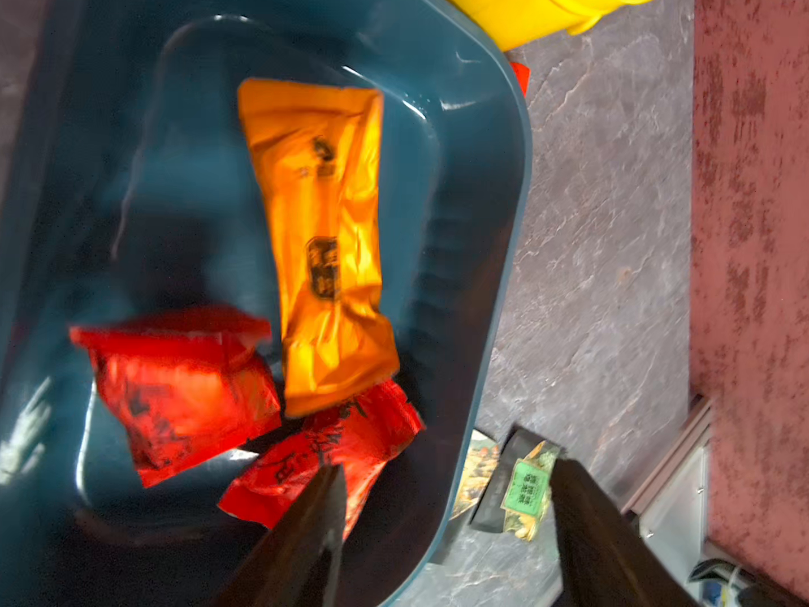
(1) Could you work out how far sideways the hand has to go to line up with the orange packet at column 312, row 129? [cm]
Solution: 5.5cm left
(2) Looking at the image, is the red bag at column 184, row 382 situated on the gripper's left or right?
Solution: left
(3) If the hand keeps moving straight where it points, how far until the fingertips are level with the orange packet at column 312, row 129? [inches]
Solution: 3.9in
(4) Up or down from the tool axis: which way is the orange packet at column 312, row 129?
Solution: up
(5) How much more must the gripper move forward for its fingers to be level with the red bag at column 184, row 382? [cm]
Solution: 3.7cm
